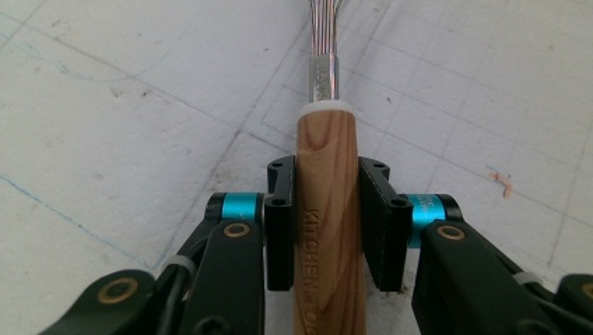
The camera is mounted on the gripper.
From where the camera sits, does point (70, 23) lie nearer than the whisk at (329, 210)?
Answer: Nope.
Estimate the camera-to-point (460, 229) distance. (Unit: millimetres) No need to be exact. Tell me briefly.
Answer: I'd say 68 millimetres.
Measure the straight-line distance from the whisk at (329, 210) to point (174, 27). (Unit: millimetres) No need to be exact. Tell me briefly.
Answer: Straight line: 126 millimetres.
